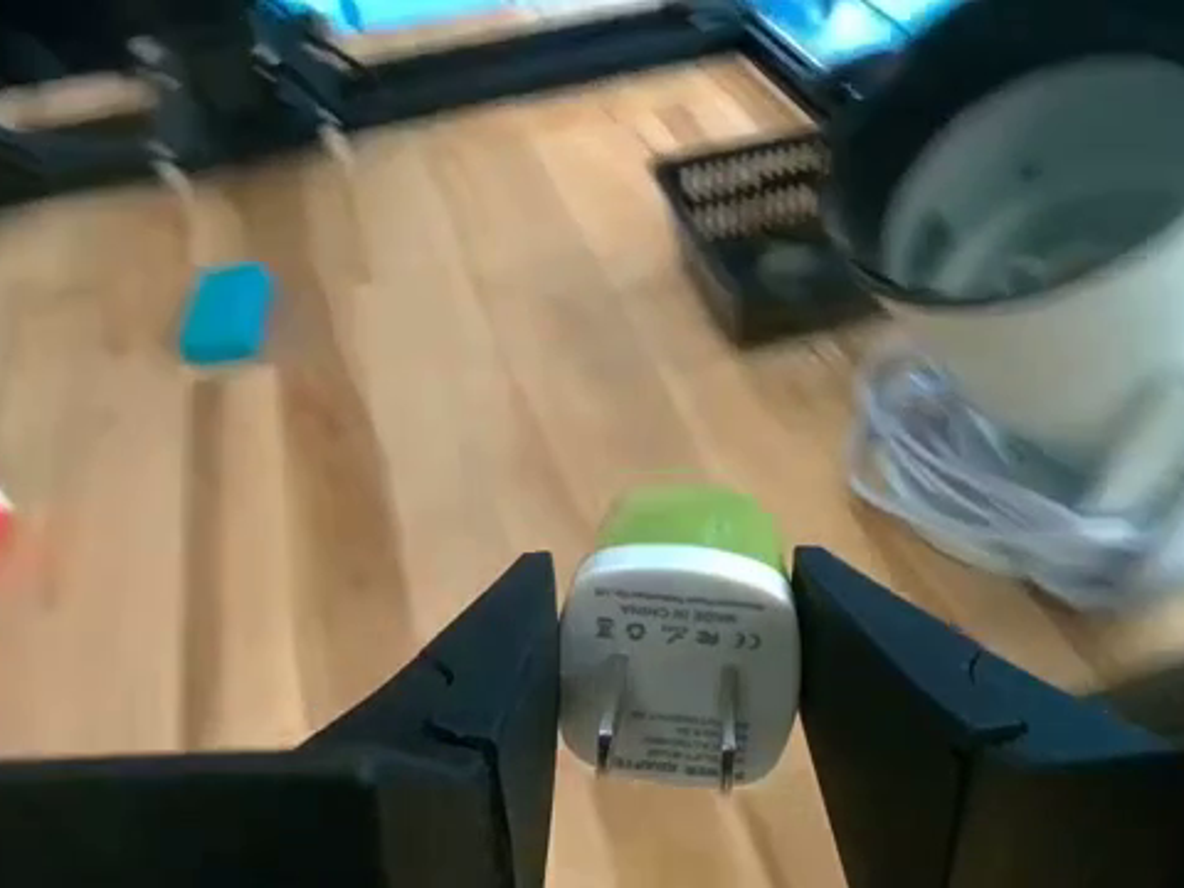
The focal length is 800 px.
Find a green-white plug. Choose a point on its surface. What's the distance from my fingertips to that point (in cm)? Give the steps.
Where the fingertips would meet: at (687, 579), depth: about 10.9 cm
Green-white plug: at (674, 625), depth: about 9.2 cm
Forward = object depth - fingertip depth = 9.2 - 10.9 = -1.7 cm
Right of the fingertips: about -0.3 cm
Down from the fingertips: about 0.2 cm
Distance = sqrt(forward^2 + right^2 + down^2) = sqrt((-1.7)^2 + (-0.3)^2 + 0.2^2) = 1.7 cm
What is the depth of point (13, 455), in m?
0.372
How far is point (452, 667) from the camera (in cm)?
7.1
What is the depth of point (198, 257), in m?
0.469
